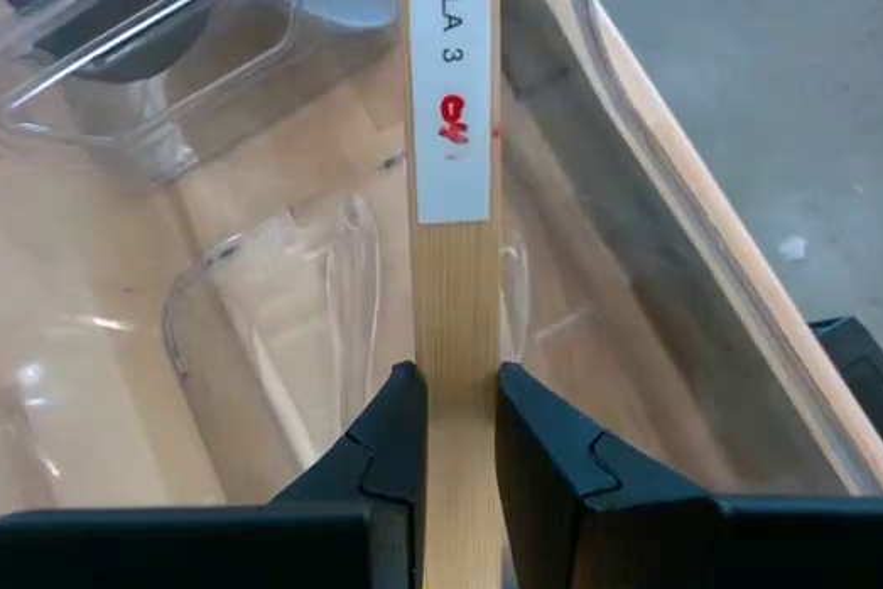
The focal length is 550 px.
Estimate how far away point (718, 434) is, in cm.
17.8
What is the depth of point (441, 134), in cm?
8.8
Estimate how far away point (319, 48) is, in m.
0.21
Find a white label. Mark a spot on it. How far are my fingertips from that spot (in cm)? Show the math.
Where the fingertips would meet: pixel (468, 395), depth ≈ 10.9 cm
White label: pixel (456, 154), depth ≈ 8.9 cm
Forward = object depth - fingertip depth = 8.9 - 10.9 = -2.0 cm
Right of the fingertips ≈ -0.4 cm
Down from the fingertips ≈ -4.2 cm
Total distance = √(forward² + right² + down²) = √((-2.0)² + (-0.4)² + (-4.2)²) = 4.7 cm
